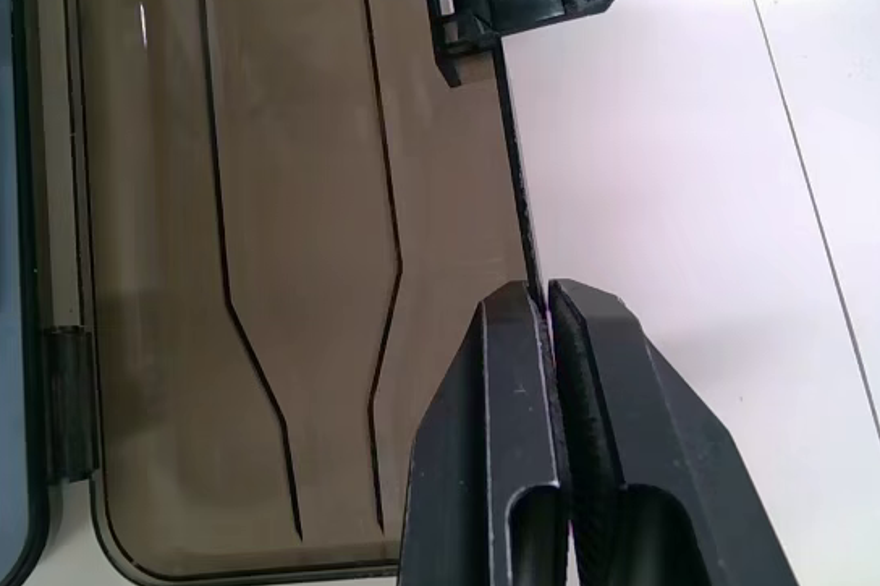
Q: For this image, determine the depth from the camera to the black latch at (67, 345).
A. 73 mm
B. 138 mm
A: B.
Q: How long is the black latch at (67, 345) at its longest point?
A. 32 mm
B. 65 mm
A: A.
